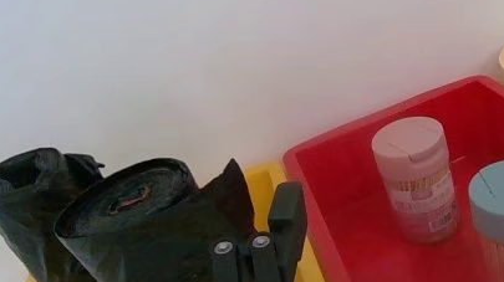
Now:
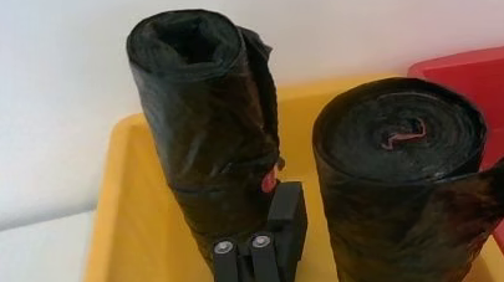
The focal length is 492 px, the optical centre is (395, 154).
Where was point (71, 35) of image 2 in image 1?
out of view
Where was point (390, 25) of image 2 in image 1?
[255, 122]
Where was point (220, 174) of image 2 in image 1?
[74, 273]
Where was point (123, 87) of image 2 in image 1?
hidden
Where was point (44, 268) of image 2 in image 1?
out of view
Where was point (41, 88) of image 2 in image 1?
out of view
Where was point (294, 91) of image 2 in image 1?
hidden
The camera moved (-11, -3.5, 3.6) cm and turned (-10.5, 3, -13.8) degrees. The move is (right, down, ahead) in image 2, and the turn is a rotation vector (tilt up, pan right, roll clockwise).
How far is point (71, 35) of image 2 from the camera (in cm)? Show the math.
Match in image 1: out of view, so can't triangulate
Depth by eye ~ 26.4 cm
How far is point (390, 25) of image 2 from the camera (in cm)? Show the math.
Match in image 1: (255, 122)
Lens distortion: small
Without the rotation = (255, 122) rotated by (10.5, -3, 13.8) degrees = (245, -9)
Shift in x = 245 - 390 = -145 px
Pixels from centre = 245 - 395 = -150 px
Depth = (focal length * move right - pixels from centre * move ahead) / shift = (492 * (-11) - (-150) * 3.6) / (-145) = (-5412 - (-540)) / (-145) = -4872 / (-145) = 33.6 cm
